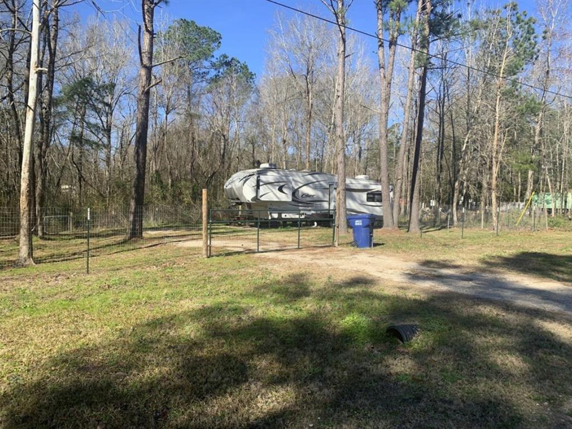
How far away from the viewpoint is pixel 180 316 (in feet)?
15.9

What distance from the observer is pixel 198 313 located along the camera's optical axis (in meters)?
4.99

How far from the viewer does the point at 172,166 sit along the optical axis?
1084 inches

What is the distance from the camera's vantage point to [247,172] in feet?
62.9

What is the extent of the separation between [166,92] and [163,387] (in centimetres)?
2734

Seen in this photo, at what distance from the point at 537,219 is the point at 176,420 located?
25.4 m

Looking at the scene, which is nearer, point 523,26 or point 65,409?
point 65,409

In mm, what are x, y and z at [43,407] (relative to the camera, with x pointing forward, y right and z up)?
(2736, -1735, -1383)

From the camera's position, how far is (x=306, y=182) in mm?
20046

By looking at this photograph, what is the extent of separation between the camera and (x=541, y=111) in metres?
24.2

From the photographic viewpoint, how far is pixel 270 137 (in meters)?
34.2

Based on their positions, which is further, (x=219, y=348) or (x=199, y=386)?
(x=219, y=348)

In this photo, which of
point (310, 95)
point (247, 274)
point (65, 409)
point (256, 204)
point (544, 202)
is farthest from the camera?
point (310, 95)

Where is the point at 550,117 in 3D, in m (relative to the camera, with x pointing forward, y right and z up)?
(30.56, 21.19, 7.75)

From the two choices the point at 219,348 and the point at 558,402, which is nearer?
the point at 558,402

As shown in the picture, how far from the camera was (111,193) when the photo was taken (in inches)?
815

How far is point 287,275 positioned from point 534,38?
74.2 ft

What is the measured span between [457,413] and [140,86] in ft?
47.0

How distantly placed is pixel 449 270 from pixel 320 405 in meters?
6.71

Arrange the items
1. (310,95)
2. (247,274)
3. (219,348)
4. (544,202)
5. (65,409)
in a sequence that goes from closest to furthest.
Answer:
(65,409) < (219,348) < (247,274) < (544,202) < (310,95)

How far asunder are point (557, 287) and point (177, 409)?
7.12 m

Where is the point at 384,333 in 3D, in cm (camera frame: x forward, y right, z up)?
(434, 112, -135)

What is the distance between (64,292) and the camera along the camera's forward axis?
6.03 metres
